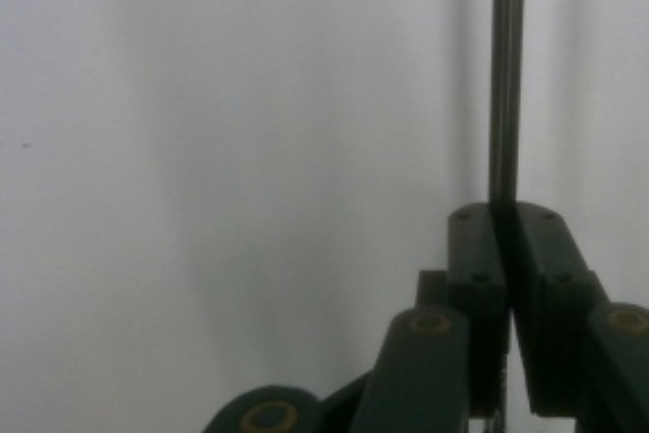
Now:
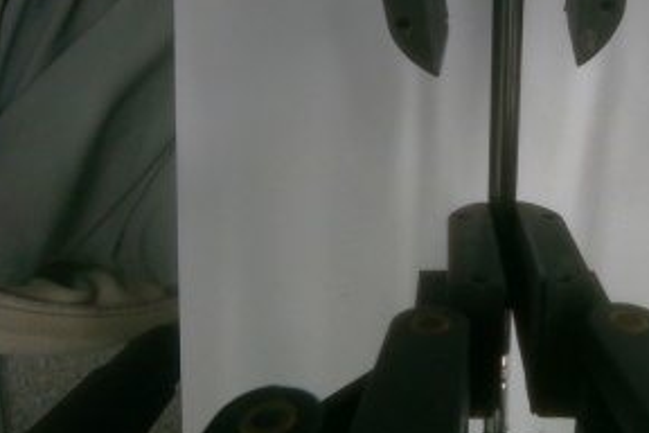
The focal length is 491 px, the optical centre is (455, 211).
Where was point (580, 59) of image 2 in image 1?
moved
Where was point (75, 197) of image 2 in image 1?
out of view
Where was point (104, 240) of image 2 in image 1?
out of view
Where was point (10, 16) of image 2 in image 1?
out of view
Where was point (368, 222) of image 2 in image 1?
[23, 78]
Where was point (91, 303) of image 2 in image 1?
out of view
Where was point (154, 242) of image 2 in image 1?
out of view
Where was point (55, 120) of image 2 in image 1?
out of view
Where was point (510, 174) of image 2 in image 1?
on the gripper
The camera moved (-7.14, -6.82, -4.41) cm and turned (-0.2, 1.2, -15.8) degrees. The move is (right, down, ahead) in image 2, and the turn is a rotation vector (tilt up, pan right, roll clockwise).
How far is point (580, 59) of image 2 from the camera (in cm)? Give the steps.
In image 1: it moved, so can't triangulate
Depth ≈ 9.3 cm
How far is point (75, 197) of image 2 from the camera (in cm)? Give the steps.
In image 1: out of view, so can't triangulate
Depth ≈ 22.8 cm
